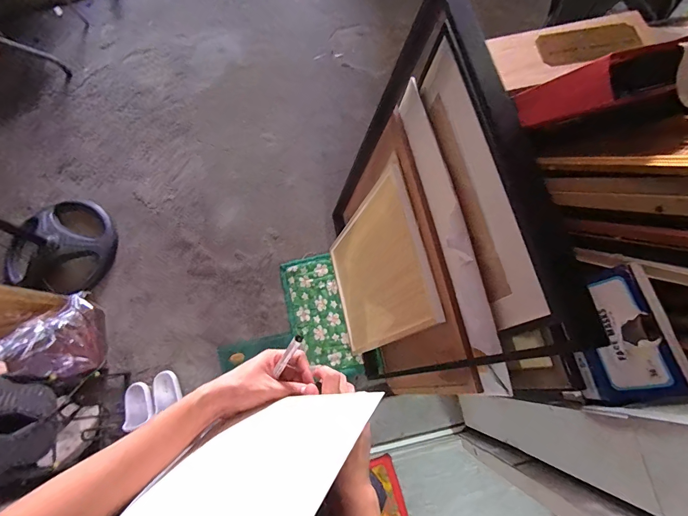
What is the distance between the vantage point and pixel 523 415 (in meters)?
0.819

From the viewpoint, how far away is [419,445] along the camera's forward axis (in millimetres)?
1333

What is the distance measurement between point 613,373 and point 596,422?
7.8 cm

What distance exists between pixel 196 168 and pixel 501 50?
1.387m

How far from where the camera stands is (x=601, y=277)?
53.1 cm

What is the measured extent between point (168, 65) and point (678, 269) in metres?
2.223

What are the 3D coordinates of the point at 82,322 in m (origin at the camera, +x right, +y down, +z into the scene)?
(-1.029, 0.255, 1.432)

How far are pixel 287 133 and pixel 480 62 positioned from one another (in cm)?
119.5

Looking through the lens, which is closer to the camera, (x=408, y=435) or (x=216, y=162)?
(x=408, y=435)

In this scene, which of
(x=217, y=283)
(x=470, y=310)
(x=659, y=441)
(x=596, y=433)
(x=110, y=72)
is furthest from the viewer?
(x=110, y=72)

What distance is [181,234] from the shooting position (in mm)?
1605

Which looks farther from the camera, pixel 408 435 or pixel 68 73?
pixel 68 73

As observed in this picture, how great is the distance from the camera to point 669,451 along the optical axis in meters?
0.416

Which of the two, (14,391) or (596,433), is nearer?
(596,433)

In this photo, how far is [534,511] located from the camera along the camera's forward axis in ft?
3.993

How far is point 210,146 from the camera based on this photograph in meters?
1.752

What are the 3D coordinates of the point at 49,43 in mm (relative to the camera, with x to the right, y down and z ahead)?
(-1547, -1126, 1913)

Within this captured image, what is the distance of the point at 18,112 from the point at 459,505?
8.517 feet

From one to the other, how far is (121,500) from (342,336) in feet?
3.522

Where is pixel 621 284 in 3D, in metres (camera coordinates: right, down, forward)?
(0.396, 0.038, 0.519)

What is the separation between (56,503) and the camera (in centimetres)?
34.9

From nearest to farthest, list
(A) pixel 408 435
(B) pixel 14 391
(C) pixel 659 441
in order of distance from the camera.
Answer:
(C) pixel 659 441, (B) pixel 14 391, (A) pixel 408 435

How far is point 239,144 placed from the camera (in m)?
1.738
